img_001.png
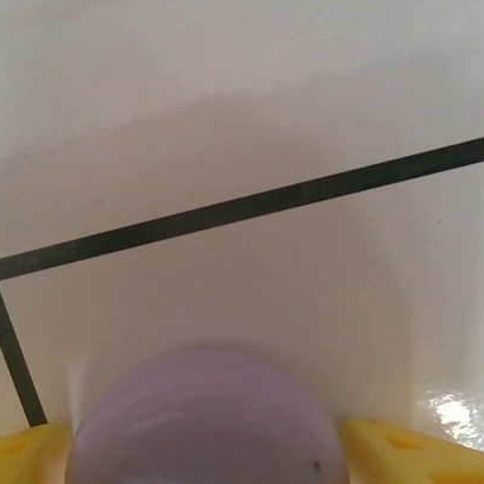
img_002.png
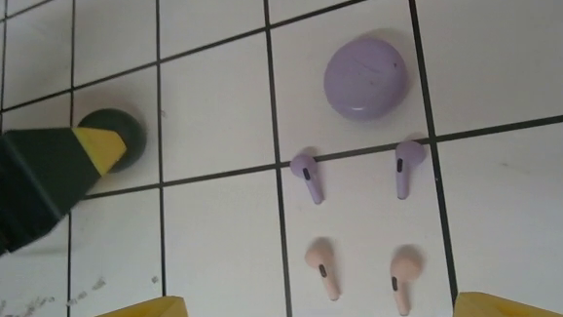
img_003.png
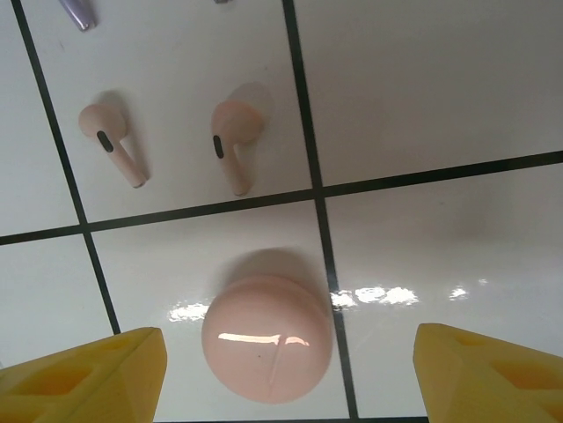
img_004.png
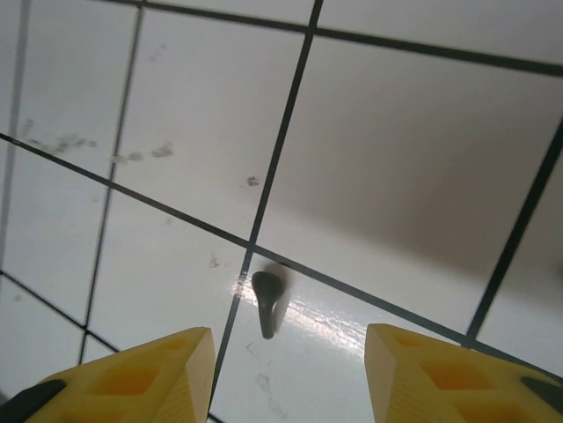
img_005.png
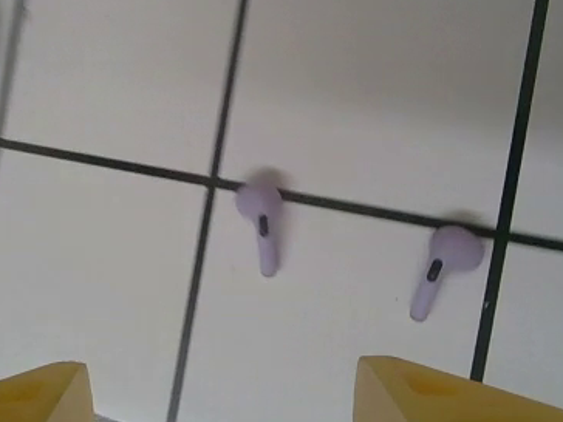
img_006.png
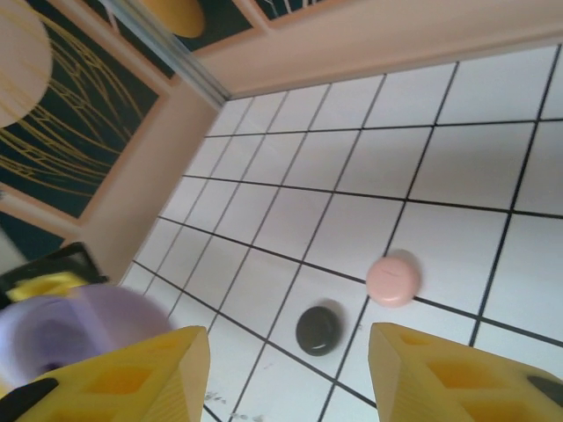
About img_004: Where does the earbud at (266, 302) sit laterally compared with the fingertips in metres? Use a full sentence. I need to move sideways to line up with the earbud at (266, 302), and the move is 0.009m left.
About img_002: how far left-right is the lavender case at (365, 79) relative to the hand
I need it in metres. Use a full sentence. Centering the tool tip on the lavender case at (365, 79) calls for a sideways translation of 0.028m right.
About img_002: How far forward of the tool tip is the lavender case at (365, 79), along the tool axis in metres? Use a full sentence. Along where the gripper points, the separation between its tips and the lavender case at (365, 79) is 0.153m.
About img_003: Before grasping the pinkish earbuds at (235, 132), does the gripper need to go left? Yes.
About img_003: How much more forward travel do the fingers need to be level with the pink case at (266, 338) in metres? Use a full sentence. The along-axis distance from the fingertips to the pink case at (266, 338) works out to 0.024m.
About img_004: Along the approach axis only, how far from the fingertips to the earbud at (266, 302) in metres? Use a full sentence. Moving straight along its axis, the tool tip reaches the level of the earbud at (266, 302) after 0.058m.
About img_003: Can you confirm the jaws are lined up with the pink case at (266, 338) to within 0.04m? Yes.
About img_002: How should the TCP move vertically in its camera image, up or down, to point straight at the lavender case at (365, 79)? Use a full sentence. In the camera picture, the jaws need to travel toward the lavender case at (365, 79) by going up.
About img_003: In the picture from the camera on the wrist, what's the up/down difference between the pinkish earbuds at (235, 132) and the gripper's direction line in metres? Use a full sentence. Viewed through the wrist-mounted camera, the pinkish earbuds at (235, 132) are displaced vertically from the gripper's boresight by 0.044m up.
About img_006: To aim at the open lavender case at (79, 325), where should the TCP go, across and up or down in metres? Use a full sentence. The alignment correction needed for the open lavender case at (79, 325) in the gripper frame is 0.057m left and 0.003m up.
